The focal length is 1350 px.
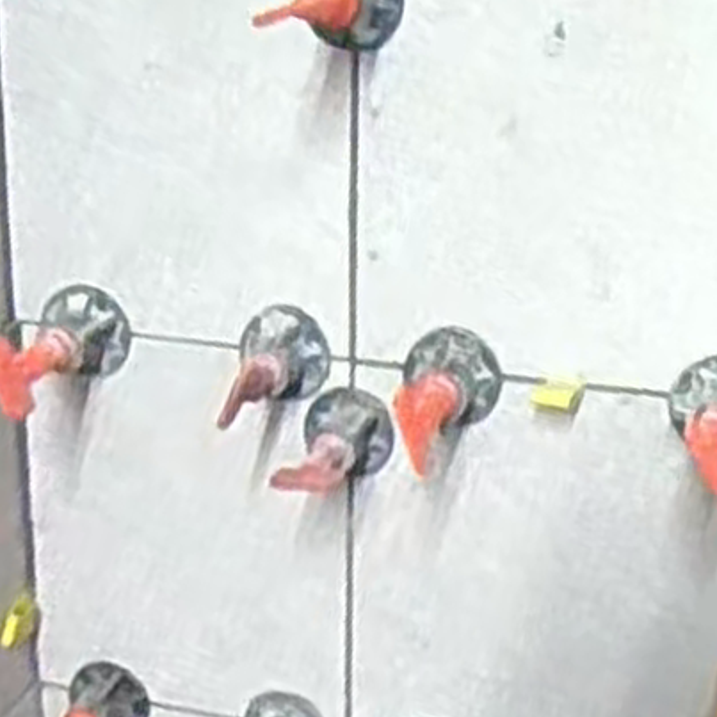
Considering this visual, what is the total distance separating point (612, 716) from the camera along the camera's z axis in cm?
47.5

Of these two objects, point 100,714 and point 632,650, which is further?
point 100,714

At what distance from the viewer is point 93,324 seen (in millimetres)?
471

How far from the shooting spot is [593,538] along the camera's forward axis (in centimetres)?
45.5

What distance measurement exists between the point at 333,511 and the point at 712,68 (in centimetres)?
20.0

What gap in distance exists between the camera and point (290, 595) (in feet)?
1.65

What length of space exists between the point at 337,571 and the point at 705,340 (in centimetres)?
15.8

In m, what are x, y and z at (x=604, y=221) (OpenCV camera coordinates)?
(0.078, -0.043, 0.421)

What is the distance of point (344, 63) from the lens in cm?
42.8

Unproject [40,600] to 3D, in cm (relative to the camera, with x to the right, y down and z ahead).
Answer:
(-12.2, 9.3, 53.0)

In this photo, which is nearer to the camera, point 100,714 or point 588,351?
point 588,351

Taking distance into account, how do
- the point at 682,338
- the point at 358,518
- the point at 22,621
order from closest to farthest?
the point at 682,338 < the point at 358,518 < the point at 22,621

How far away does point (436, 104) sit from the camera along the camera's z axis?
0.42m

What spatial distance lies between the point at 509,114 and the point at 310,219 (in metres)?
0.08

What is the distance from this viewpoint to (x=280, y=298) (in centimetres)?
46.0

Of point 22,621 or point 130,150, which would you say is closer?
point 130,150

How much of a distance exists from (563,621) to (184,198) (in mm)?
197

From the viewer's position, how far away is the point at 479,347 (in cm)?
44.2

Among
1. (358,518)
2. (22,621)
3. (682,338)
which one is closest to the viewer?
(682,338)

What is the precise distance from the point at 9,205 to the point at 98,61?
63 millimetres

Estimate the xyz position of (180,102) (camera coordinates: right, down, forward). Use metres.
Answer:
(-0.059, -0.085, 0.451)

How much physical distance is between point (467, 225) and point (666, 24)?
3.50 inches

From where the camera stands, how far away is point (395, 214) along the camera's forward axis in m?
0.44
